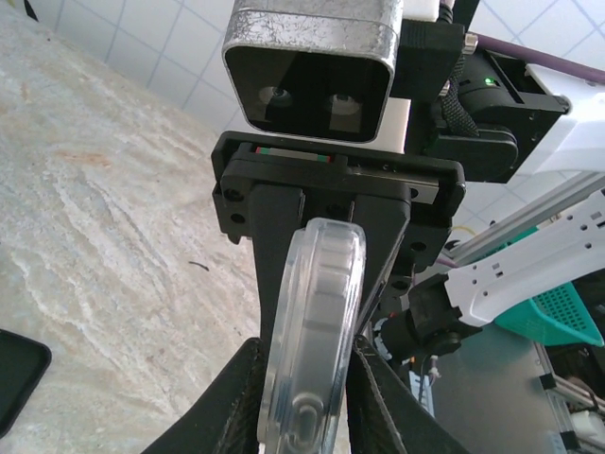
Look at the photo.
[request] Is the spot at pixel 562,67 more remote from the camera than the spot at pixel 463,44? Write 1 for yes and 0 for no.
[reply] 1
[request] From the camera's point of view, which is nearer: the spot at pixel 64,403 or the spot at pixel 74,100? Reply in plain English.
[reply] For the spot at pixel 64,403 versus the spot at pixel 74,100, closer to the camera is the spot at pixel 64,403.
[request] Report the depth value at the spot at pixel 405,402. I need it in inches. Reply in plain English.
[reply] The picture puts the spot at pixel 405,402 at a depth of 2.4 inches.
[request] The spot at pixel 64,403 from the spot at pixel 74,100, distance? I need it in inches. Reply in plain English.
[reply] From the spot at pixel 64,403 to the spot at pixel 74,100 it is 14.2 inches.
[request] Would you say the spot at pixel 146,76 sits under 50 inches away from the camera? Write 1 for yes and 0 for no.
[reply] 1
